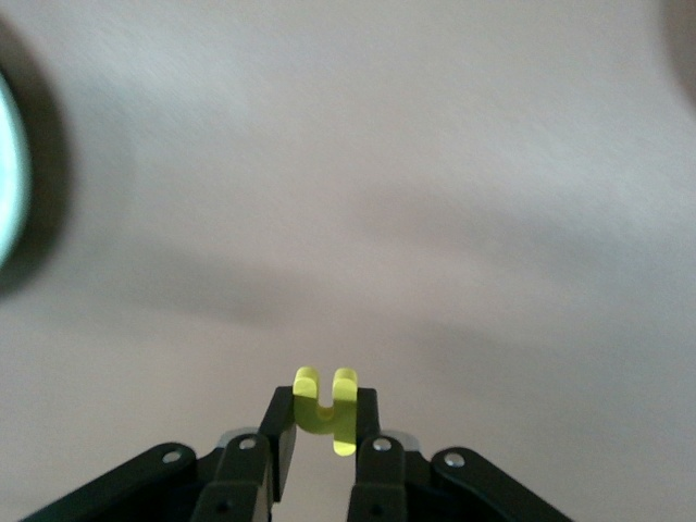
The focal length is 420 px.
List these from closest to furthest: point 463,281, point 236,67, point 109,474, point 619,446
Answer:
point 109,474, point 236,67, point 463,281, point 619,446

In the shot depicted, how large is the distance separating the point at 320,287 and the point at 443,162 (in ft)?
0.34

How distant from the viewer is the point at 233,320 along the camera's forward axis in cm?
26.7

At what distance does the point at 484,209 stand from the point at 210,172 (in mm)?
161

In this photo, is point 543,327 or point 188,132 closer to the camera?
point 188,132

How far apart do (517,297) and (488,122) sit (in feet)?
0.35

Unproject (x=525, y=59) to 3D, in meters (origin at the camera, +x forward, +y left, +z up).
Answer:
(0.225, -0.094, 0.111)

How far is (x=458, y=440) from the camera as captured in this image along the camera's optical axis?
0.941 feet

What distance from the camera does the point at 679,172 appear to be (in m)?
0.24

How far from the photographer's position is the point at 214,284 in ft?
0.85

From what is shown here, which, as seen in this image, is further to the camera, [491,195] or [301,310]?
[301,310]

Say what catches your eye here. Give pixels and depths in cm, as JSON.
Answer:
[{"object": "green plate", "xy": [7, 163], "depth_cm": 23.5}]

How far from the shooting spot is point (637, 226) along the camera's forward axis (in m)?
0.25

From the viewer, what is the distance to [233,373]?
277 millimetres

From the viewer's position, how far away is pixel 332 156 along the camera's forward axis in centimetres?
24.0

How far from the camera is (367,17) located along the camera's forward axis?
221 mm

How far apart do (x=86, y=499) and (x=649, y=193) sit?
11.44 inches

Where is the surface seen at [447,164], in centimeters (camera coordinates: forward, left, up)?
(24.0, -5.5, 5.7)
